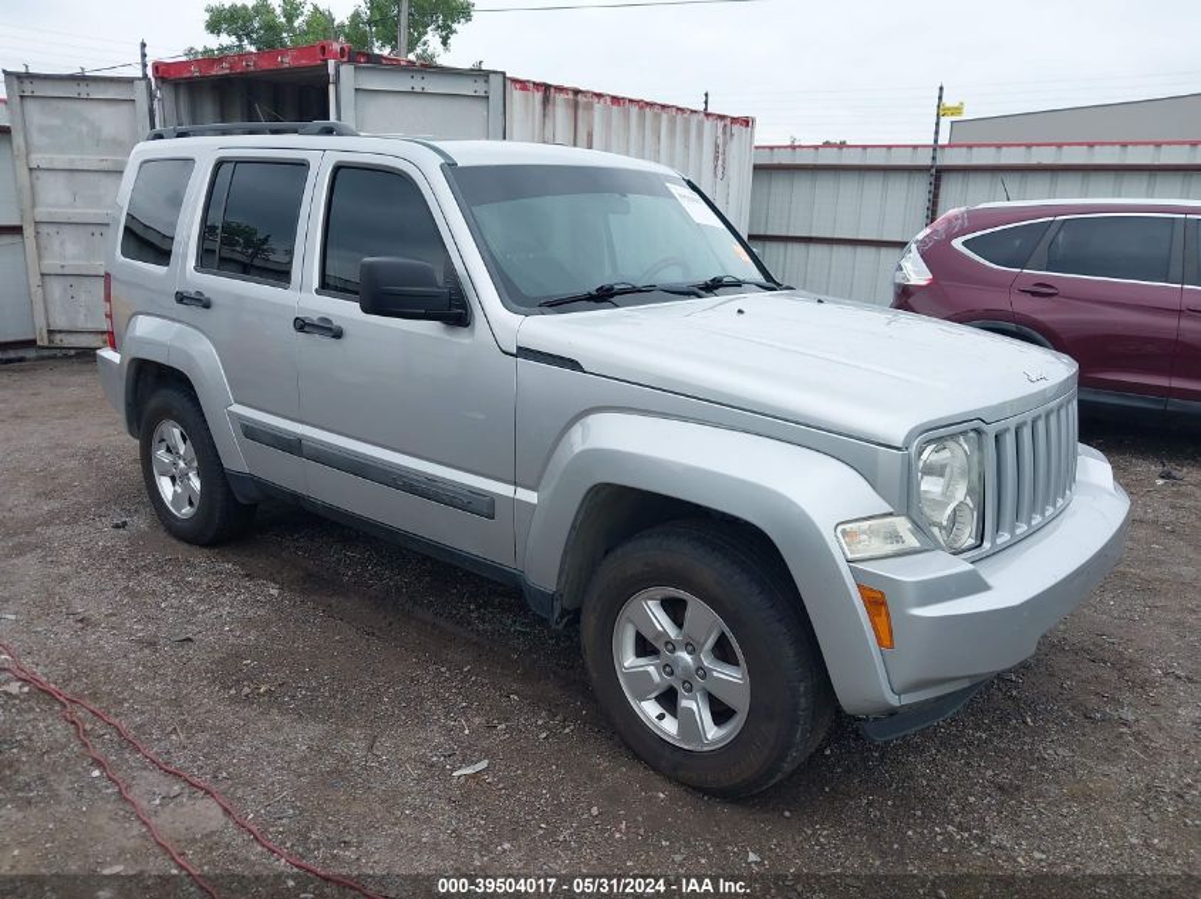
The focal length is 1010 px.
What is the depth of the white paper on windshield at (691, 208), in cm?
455.5
